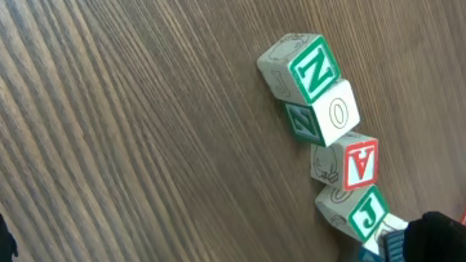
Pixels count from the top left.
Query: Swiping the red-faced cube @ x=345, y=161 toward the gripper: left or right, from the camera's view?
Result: left
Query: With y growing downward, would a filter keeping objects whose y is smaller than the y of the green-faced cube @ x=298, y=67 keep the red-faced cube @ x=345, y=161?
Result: no
